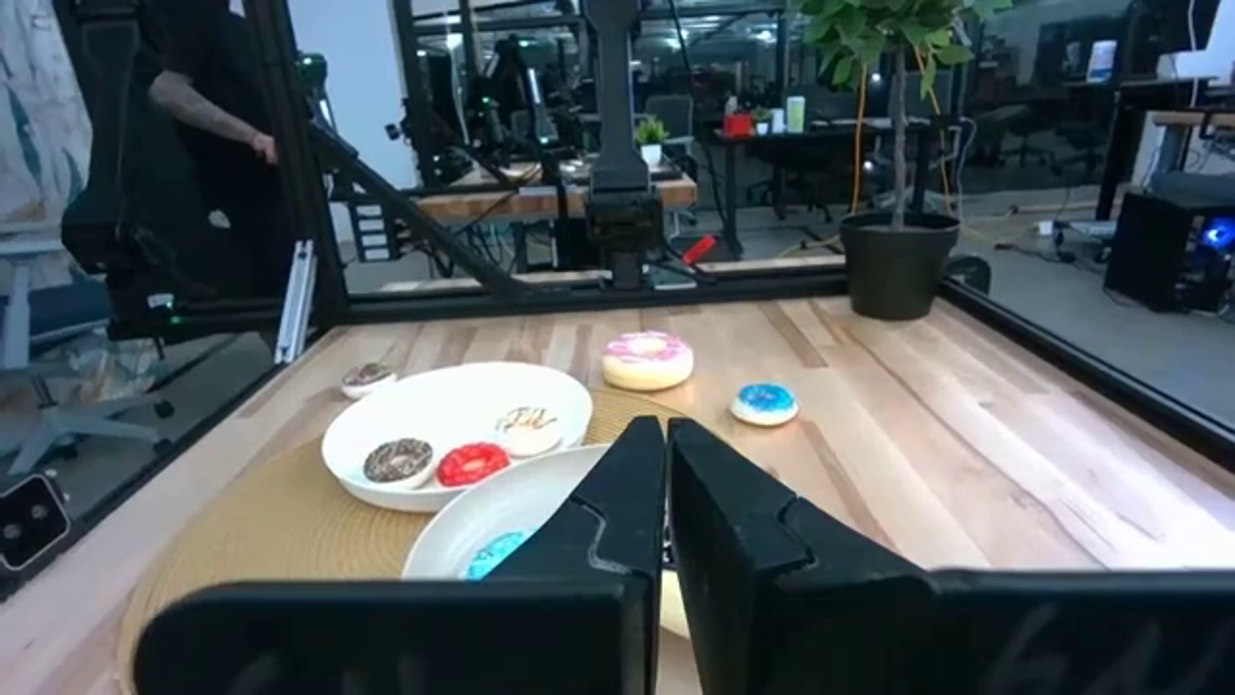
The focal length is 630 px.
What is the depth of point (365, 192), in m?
0.758
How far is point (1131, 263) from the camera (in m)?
3.143
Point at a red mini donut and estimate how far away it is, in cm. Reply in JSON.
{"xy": [473, 462], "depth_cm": 40.9}
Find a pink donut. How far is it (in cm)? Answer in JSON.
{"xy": [649, 358], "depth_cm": 54.4}
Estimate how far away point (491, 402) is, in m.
0.507
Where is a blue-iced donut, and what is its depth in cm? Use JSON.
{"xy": [765, 404], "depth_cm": 47.8}
